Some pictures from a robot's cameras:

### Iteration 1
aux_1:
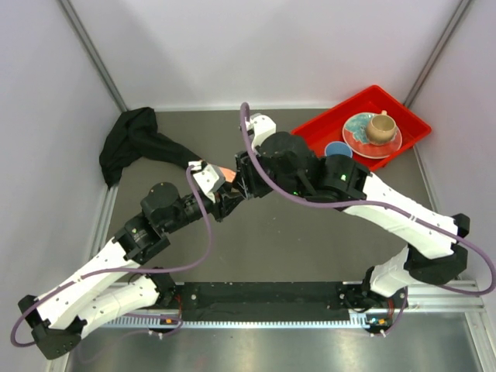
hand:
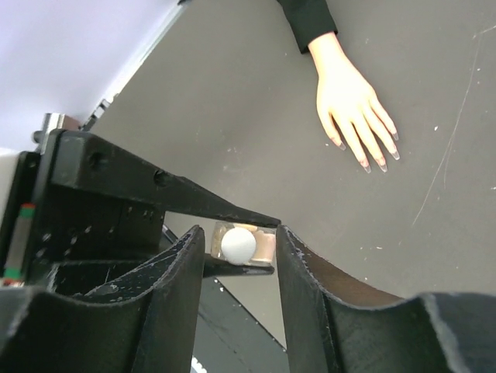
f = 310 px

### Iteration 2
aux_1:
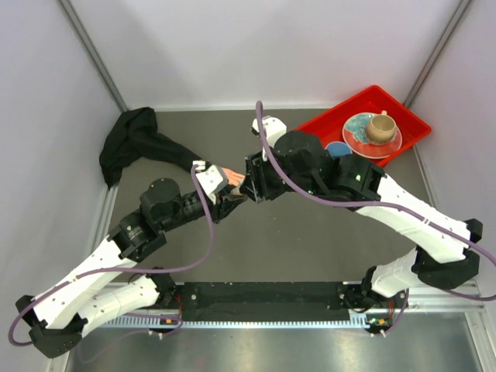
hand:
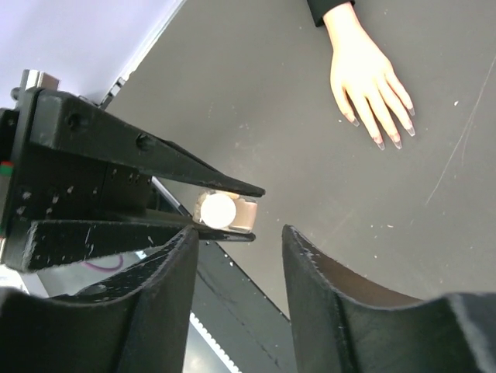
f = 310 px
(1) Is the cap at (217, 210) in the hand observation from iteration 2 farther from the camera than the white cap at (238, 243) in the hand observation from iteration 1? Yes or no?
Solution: no
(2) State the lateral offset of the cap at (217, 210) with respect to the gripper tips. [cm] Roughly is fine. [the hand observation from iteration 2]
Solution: 1 centimeter left
